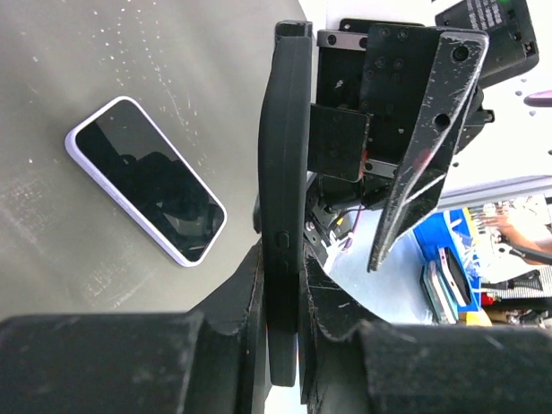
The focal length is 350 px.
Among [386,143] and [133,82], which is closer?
[386,143]

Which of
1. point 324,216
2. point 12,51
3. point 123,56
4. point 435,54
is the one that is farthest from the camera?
point 324,216

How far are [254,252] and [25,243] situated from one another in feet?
0.605

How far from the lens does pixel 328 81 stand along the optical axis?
0.756 feet

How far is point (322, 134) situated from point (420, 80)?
0.223 feet

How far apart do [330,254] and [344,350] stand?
498 mm

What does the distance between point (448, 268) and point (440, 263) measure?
0.022m

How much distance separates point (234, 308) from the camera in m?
0.081

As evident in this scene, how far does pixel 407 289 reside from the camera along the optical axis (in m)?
0.773

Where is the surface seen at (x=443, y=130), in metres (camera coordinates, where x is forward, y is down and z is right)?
(0.175, -0.039, 0.084)

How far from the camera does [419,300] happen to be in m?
0.832

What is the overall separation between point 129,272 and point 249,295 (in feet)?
0.728

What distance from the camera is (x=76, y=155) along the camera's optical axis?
0.257 meters

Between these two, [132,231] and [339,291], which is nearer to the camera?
[339,291]

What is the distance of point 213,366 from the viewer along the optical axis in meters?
0.052

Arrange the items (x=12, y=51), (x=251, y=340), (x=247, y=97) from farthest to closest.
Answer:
(x=247, y=97) → (x=12, y=51) → (x=251, y=340)

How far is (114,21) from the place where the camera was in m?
0.315

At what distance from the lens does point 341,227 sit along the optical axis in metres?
0.574

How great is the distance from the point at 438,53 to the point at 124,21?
0.935 feet

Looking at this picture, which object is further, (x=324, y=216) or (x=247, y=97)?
(x=324, y=216)

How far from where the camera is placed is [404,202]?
0.589 feet

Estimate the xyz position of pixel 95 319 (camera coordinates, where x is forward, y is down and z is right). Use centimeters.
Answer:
(3.5, 1.1, -1.8)

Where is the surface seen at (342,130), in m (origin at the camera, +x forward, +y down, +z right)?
(0.225, -0.049, 0.043)
